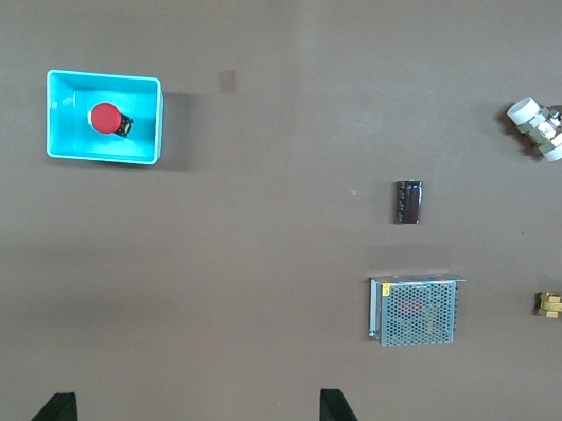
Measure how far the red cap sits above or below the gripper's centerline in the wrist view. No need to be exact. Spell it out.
Up by nineteen centimetres
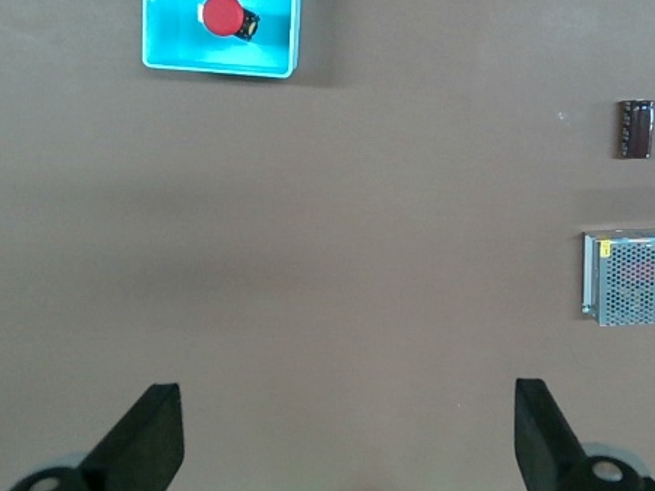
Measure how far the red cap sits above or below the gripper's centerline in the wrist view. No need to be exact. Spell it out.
Up by nineteen centimetres
